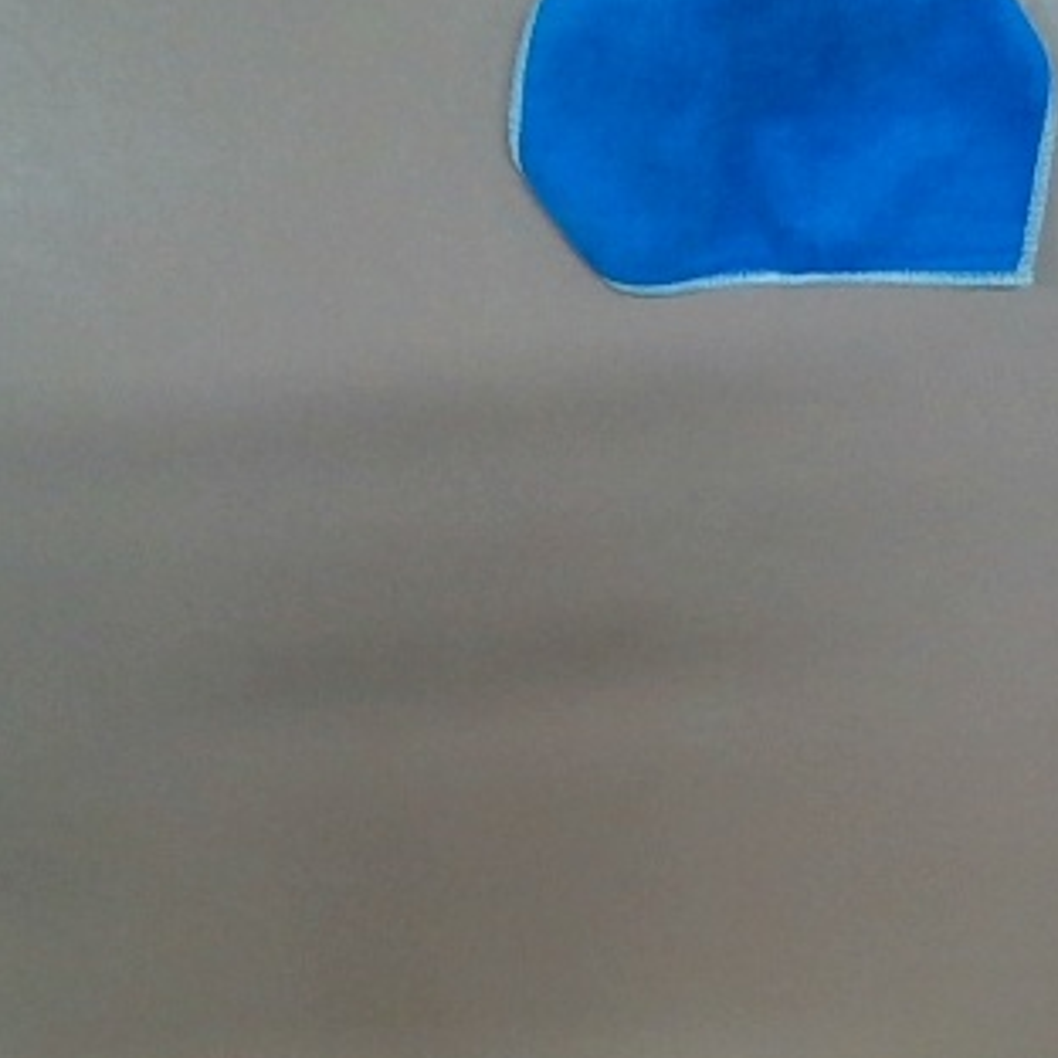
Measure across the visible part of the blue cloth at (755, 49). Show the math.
Physical size ~ 21.0 cm
Opposite edges: (523, 49), (1042, 49)
Size in the image = 1042 - 523 = 519 px
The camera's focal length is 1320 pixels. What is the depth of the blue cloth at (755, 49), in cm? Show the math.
Depth = focal length * physical size / size in the image = 1320 * 21.0 / 519 = 53.4 cm
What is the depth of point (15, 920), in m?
0.697
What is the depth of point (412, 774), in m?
0.651
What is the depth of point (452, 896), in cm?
67.2
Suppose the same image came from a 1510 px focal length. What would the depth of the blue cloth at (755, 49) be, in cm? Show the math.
Depth = focal length * physical size / size in the image = 1510 * 21.0 / 519 = 61.1 cm
